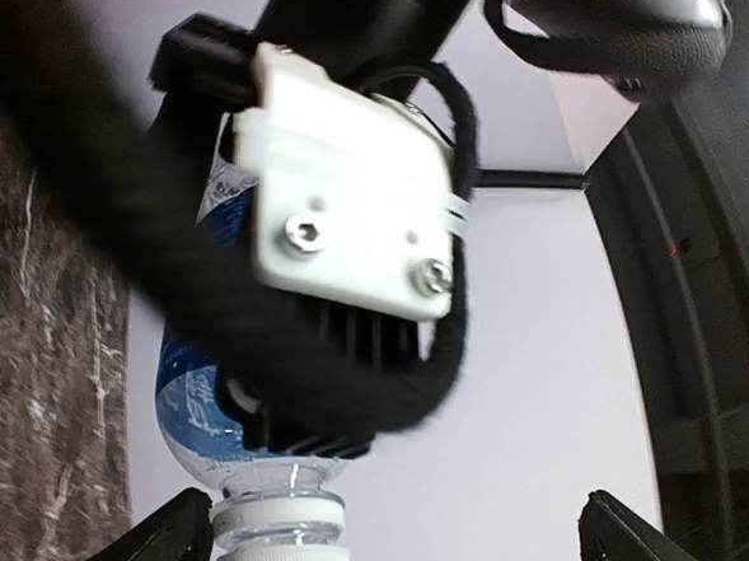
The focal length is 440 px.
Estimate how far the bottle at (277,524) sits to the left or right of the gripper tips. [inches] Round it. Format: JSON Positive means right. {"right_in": -1}
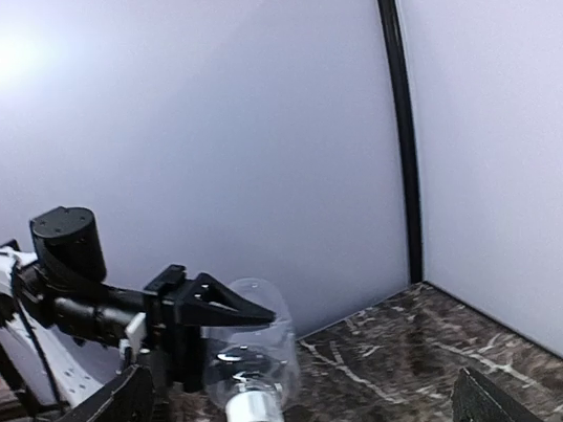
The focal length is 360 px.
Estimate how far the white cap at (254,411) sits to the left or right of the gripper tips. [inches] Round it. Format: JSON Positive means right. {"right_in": -1}
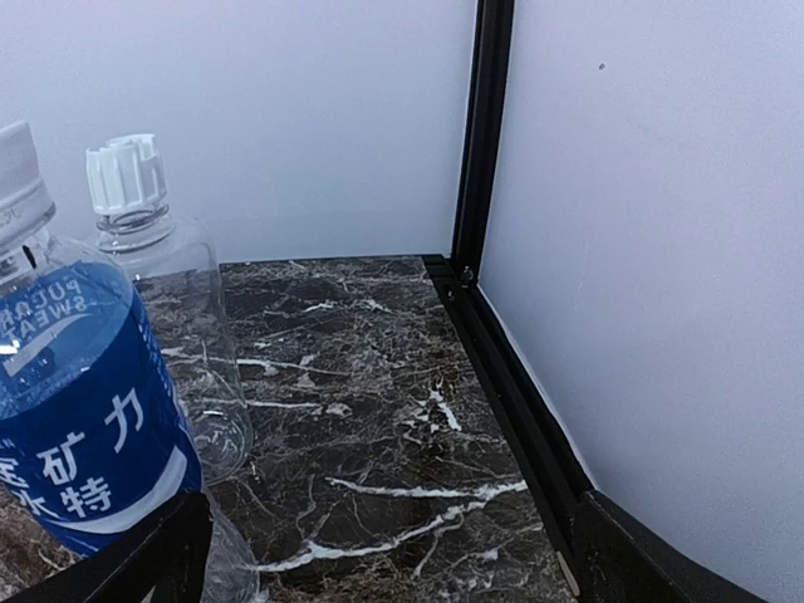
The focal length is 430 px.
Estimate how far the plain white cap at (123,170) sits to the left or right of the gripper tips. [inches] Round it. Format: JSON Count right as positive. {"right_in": -4}
